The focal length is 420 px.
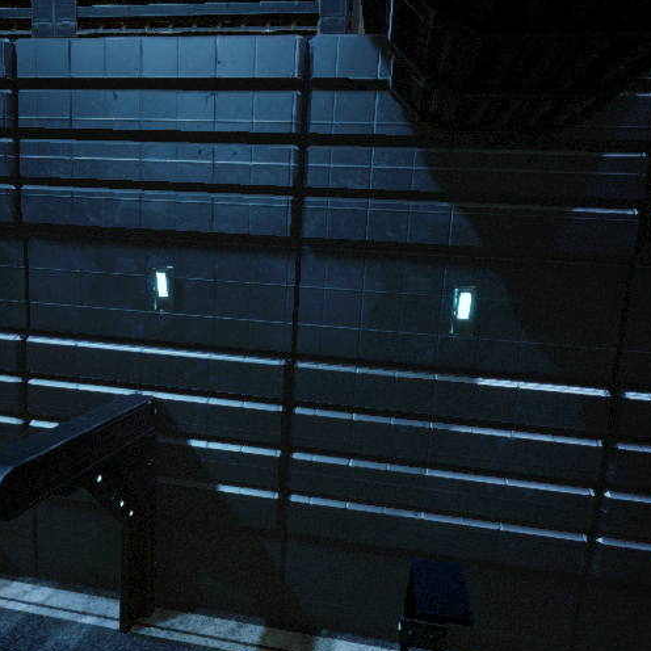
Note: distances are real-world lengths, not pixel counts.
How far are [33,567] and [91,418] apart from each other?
579 cm

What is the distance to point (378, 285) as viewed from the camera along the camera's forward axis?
8.06 m

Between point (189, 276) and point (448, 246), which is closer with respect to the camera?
point (448, 246)

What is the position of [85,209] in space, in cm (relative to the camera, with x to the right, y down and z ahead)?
(-484, -235, 864)

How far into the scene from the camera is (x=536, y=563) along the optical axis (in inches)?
313

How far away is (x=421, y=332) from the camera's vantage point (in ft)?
26.3

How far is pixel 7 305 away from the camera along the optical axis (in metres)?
9.43

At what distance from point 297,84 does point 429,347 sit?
17.9 feet

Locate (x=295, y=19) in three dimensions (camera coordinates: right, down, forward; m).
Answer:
(-0.56, -5.86, 8.13)

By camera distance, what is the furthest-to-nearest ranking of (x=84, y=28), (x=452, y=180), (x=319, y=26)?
(x=84, y=28), (x=319, y=26), (x=452, y=180)

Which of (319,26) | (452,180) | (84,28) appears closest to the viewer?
(452,180)

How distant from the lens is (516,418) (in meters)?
7.71

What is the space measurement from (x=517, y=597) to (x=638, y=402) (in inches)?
179

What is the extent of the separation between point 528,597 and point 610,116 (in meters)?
9.05

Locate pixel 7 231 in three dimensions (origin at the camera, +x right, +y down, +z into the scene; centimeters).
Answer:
(-686, -202, 923)

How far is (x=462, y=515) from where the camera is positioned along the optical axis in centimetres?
826

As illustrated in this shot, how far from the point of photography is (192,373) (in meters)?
8.66

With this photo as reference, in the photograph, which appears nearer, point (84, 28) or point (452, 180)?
point (452, 180)

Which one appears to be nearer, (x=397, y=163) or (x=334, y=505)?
(x=397, y=163)

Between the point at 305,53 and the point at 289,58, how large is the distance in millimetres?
311

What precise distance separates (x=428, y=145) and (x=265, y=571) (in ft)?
30.6

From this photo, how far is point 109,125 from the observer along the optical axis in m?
8.36

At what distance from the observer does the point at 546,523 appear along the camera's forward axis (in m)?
7.83
